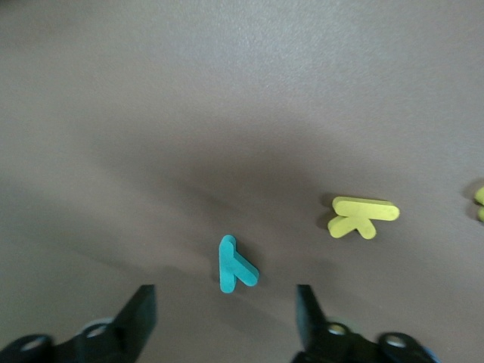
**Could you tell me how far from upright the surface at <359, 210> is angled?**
89 deg

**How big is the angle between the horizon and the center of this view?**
73 deg

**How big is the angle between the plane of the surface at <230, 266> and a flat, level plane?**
5 deg

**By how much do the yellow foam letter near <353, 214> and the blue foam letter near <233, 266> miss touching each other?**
4.6cm

